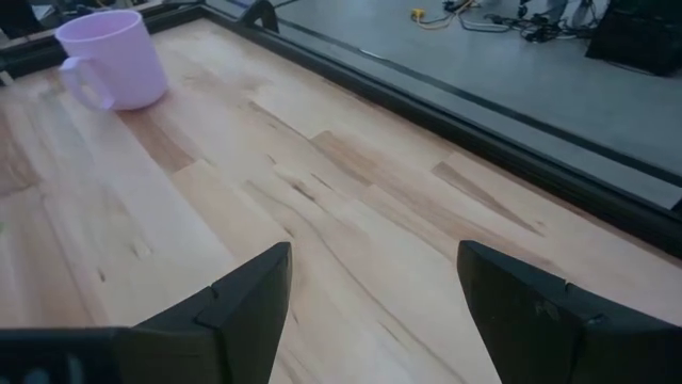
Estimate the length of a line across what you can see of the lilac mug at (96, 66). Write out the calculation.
Real size ~ 9.9 cm
Edges: (62, 78), (154, 48)
Apparent size = sqrt((154 - 62)**2 + (78 - 48)**2) = 97 px
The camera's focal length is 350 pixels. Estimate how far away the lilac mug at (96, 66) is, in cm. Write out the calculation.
Depth = focal length * real size / apparent size = 350 * 9.9 / 97 = 35.7 cm
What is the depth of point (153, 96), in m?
0.417
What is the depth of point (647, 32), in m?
1.959
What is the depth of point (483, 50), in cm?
234.6
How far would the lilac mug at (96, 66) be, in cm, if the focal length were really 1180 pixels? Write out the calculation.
Depth = focal length * real size / apparent size = 1180 * 9.9 / 97 = 120.4 cm
